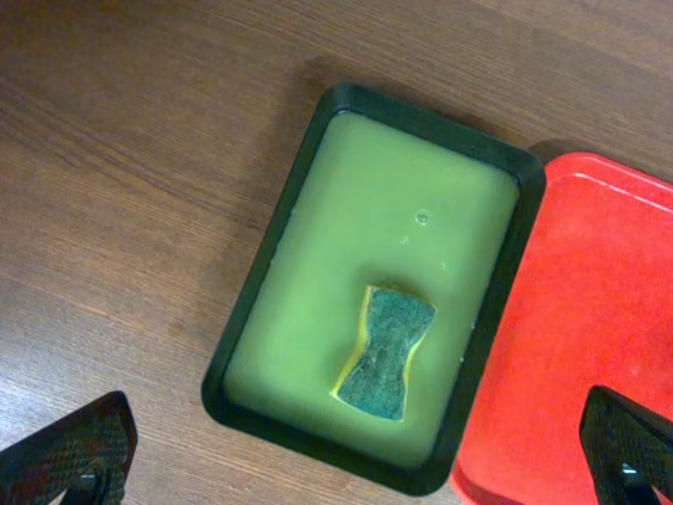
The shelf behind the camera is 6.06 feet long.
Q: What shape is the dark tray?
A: Rectangular with rounded corners
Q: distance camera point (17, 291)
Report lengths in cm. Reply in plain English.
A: Relative to the camera, point (17, 291) sits at a depth of 36.8 cm.
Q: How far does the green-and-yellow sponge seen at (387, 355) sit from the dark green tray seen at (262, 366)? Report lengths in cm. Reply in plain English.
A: The green-and-yellow sponge seen at (387, 355) lies at a distance from the dark green tray seen at (262, 366) of about 9.7 cm.
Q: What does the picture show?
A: A green and yellow sponge sits in a dark tray of cloudy green liquid, beside a red tray on a wooden surface, with black gripper fingers at the edges.
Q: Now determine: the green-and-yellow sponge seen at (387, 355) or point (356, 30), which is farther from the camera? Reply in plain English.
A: Given the green-and-yellow sponge seen at (387, 355) and point (356, 30), the farther one from the lens is point (356, 30).
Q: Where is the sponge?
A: The sponge is in the dark tray.
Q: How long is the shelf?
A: 6.06 feet
